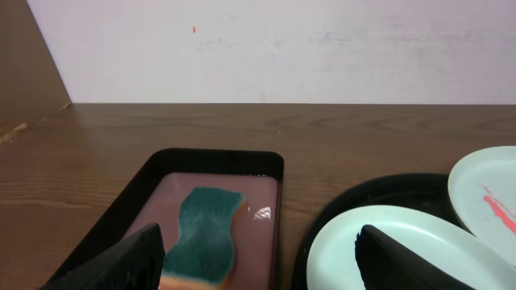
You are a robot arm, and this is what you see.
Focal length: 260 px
For the TCP to aim directly at the plate at (438, 240), the required in-plane correction is 18.5 cm right and 13.4 cm down.
Moving straight along its axis, the tool tip reaches the level of the sponge at (199, 258) after 9.7 cm.
You point straight at the sponge at (199, 258) after moving 5.5 cm left and 12.5 cm down.
The off-center distance of the tray at (413, 190) from the gripper centerline is 19.8 cm right.
Moving straight along its axis, the tool tip reaches the level of the tray at (413, 190) after 20.7 cm.
